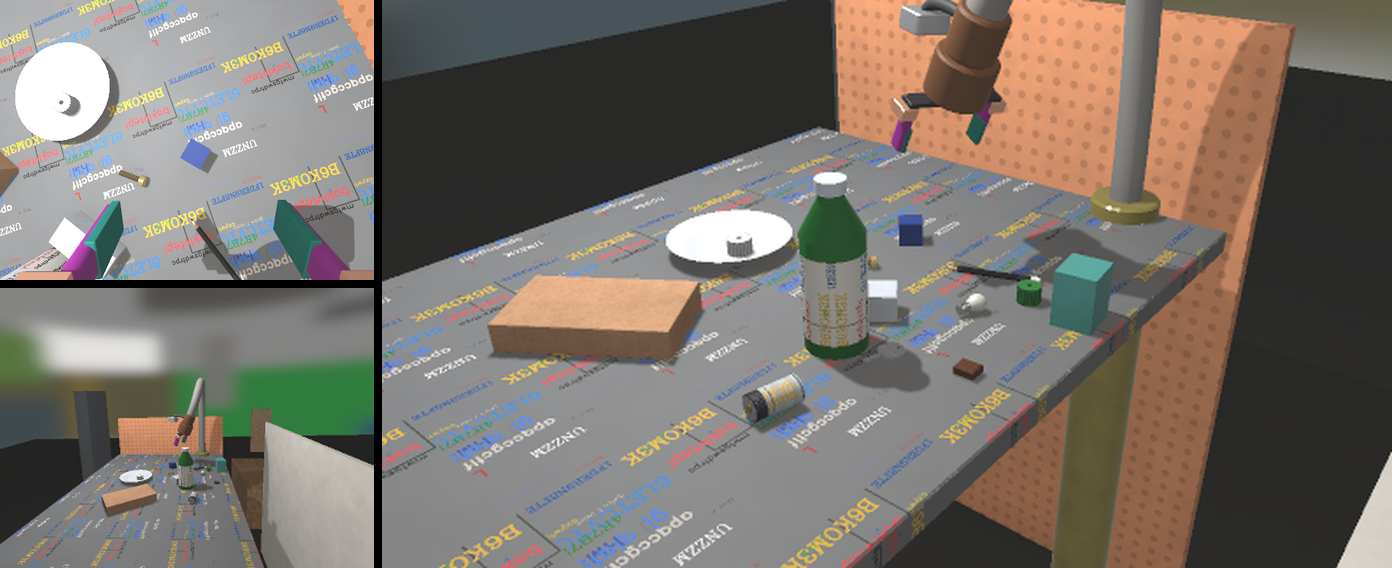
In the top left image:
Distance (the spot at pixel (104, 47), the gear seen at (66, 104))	0.11 m.
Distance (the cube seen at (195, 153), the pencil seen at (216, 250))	0.13 m.
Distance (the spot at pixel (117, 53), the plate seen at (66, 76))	0.09 m.
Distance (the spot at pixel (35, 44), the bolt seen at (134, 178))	0.29 m.
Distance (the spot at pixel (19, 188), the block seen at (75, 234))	0.13 m.
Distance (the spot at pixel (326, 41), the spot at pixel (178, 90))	0.22 m.
